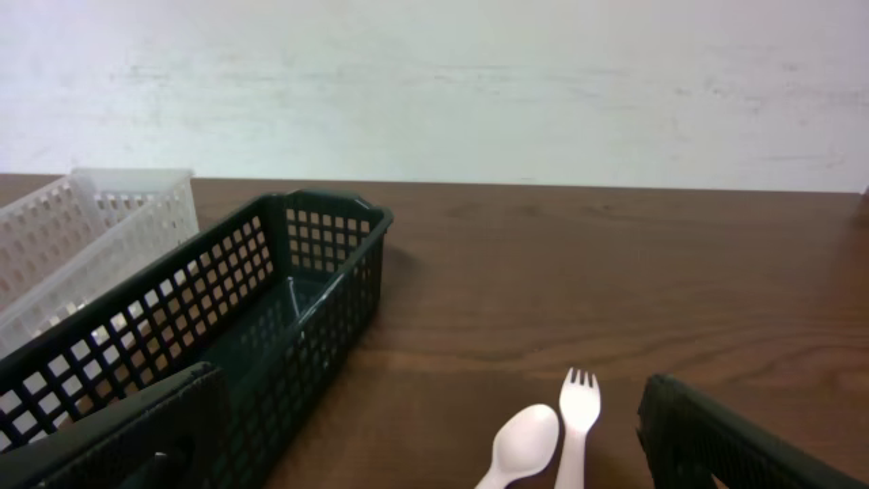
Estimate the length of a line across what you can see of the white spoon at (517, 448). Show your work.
True span ≈ 3.3 cm
Opposite edges: (494, 440), (549, 460)
Span in the image = √((549 - 494)² + (460 - 440)²) = 59 px
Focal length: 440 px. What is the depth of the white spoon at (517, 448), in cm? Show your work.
Distance = focal length · true span / span in the image = 440 · 3.3 / 59 = 24.6 cm
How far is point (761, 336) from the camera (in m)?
0.354
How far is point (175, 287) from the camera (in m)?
0.310
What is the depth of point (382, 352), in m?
0.340
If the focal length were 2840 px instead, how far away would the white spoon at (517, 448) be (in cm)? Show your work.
Distance = focal length · true span / span in the image = 2840 · 3.3 / 59 = 158.8 cm
